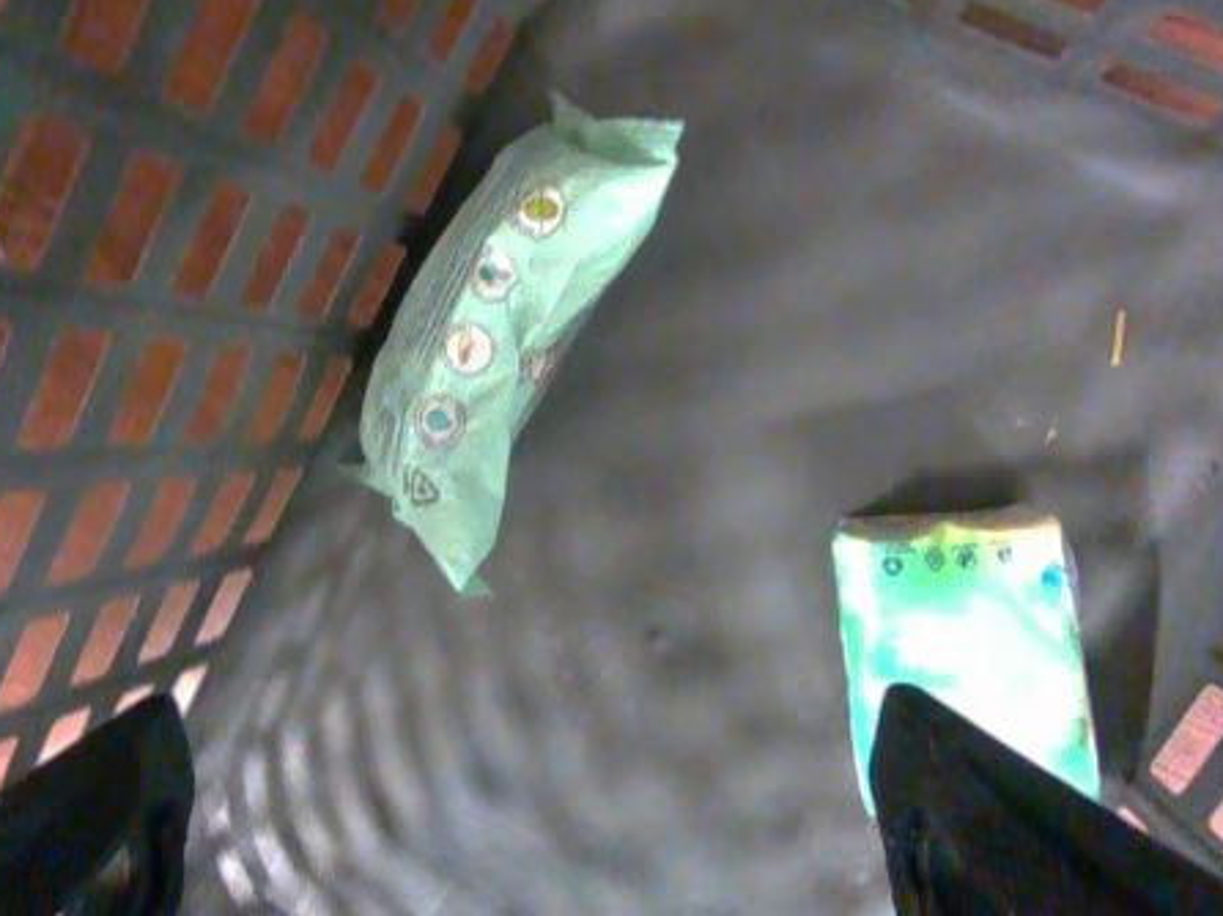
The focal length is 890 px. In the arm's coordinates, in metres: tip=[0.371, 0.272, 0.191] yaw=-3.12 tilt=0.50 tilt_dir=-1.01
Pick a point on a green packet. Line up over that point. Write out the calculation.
Green packet: at (549, 229)
Where the gripper would land: (690, 525)
Gap right in the image ~ -0.024 m
Gap up in the image ~ 0.073 m
Image right, in the arm's axes = (cos(yaw), sin(yaw)) = (cos(-3.12), sin(-3.12)) = (-1.000, -0.022)
Image up, in the arm's axes = (-sin(yaw), cos(yaw)) = (0.022, -1.000)
Move = gap right * image right + gap up * image up = -0.024 * (-1.000, -0.022) + 0.073 * (0.022, -1.000) = (0.026, -0.072) m
New position = tip + move = (0.371, 0.272) + (0.026, -0.072) = (0.397, 0.200) m
Distance to move = sqrt(0.026**2 + (-0.072)**2) = 0.077 m
Already lined up (within 0.02 m)? 0.077 >= 0.02, so no
